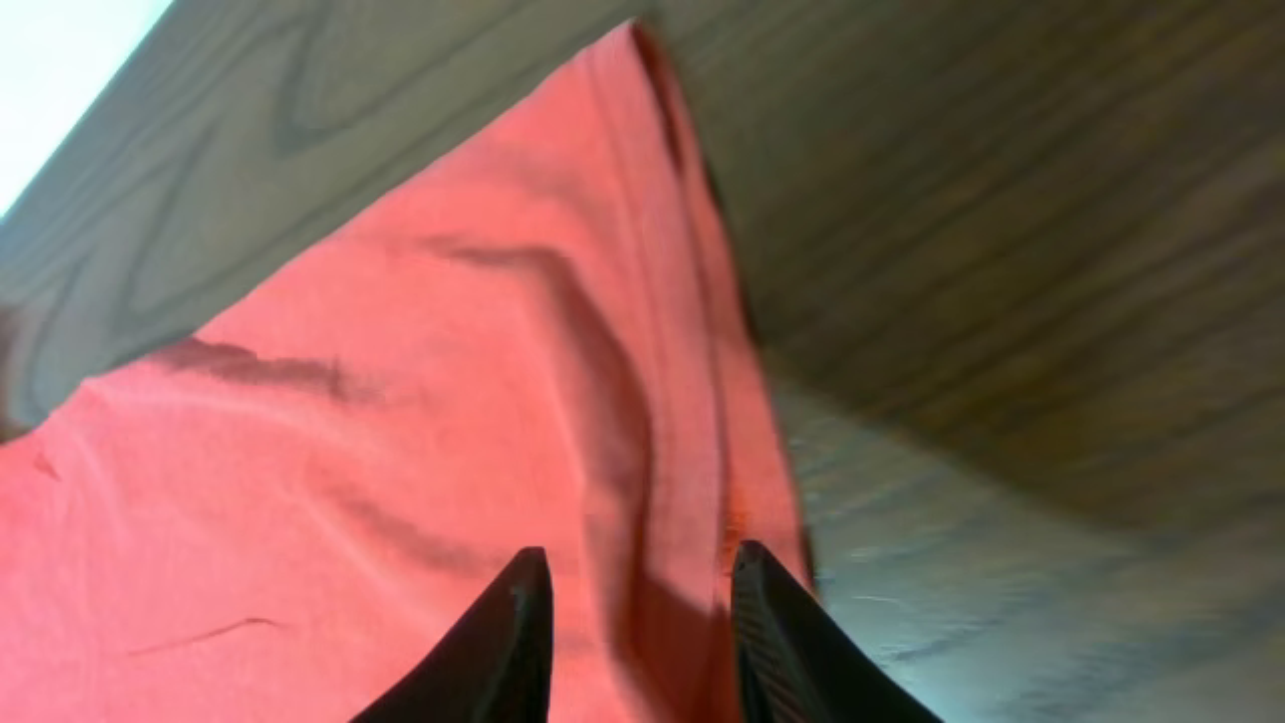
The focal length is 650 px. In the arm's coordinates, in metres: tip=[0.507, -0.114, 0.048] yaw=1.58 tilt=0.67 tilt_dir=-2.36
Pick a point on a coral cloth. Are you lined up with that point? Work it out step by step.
Coral cloth: pixel (470, 394)
Spot straight below the gripper: (763, 522)
Offset right in the picture ~ -0.087 m
Offset up in the picture ~ 0.027 m
Picture right, in the arm's axes = (cos(yaw), sin(yaw)) = (cos(1.58), sin(1.58)) = (-0.009, 1.000)
Picture up, in the arm's axes = (-sin(yaw), cos(yaw)) = (-1.000, -0.009)
Move = offset right * picture right + offset up * picture up = -0.087 * (-0.009, 1.000) + 0.027 * (-1.000, -0.009) = (-0.026, -0.087) m
New position = tip + move = (0.507, -0.114) + (-0.026, -0.087) = (0.481, -0.201) m
Length of the move = sqrt((-0.026)**2 + (-0.087)**2) = 0.091 m
Lined up (within 0.02 m)? 0.091 >= 0.02, so no
